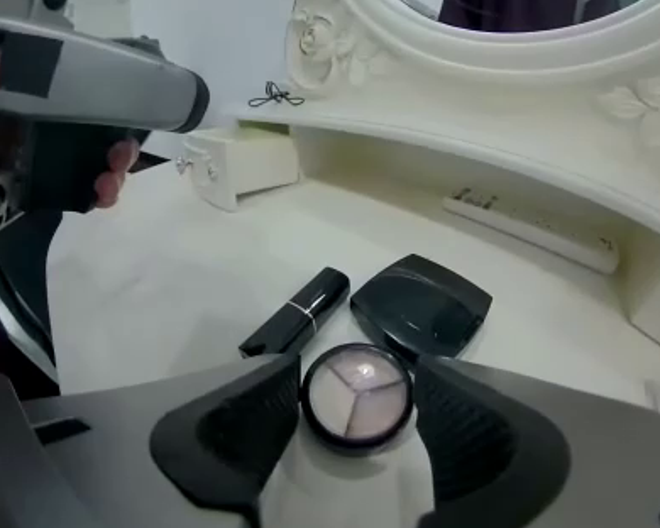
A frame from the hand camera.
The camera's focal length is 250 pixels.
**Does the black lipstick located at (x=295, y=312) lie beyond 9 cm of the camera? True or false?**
True

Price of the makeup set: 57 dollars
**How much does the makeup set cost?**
The makeup set costs 57 dollars.

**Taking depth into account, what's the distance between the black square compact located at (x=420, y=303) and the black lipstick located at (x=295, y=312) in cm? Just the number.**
7.0

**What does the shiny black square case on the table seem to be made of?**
Glossy black plastic

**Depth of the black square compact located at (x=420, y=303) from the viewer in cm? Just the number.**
14.1

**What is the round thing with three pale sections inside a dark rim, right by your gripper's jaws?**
It looks like a small round makeup palette with three pale shades.

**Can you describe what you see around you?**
I'm over a white vanity table with carved flower decorations, a mirror and a small drawer pulled open. A few cosmetics lie on the tabletop near my gripper's jaws. On the left, part of another gray and black device is visible, with someone's fingers beside it.

